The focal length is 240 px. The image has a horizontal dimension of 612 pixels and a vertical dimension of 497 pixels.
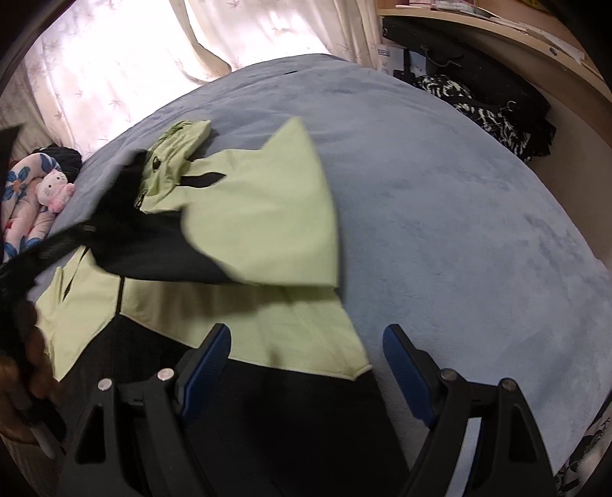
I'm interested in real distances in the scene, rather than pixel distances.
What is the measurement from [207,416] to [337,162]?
0.985 feet

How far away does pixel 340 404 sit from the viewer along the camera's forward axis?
0.418 feet

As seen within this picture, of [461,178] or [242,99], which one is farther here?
[242,99]

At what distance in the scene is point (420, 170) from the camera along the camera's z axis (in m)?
0.240

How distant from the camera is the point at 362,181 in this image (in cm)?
24.5

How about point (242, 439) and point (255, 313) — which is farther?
point (255, 313)

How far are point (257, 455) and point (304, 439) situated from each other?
38mm

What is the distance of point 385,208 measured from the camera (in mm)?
219

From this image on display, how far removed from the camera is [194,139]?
1.088 ft

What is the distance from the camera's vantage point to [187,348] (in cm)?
17.4

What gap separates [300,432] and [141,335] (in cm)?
18.0

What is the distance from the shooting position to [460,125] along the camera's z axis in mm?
293

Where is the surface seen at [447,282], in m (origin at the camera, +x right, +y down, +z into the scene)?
(0.117, 0.017, 0.166)

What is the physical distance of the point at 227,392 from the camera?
14.8cm

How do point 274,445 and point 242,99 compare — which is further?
point 242,99

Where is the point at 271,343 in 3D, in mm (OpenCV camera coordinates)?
(-26, 61, 166)

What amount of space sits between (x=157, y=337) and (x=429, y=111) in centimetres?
53.8
